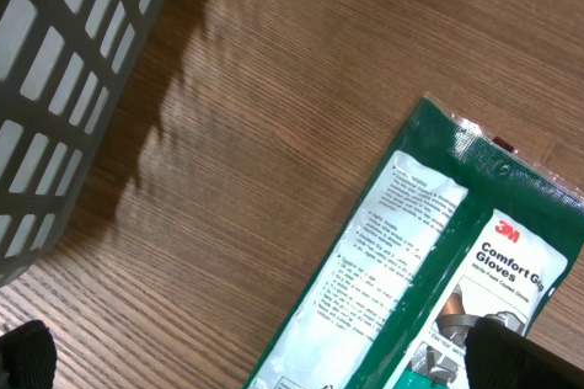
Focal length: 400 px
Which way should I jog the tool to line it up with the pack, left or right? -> right
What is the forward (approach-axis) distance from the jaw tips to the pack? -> 5.3 inches
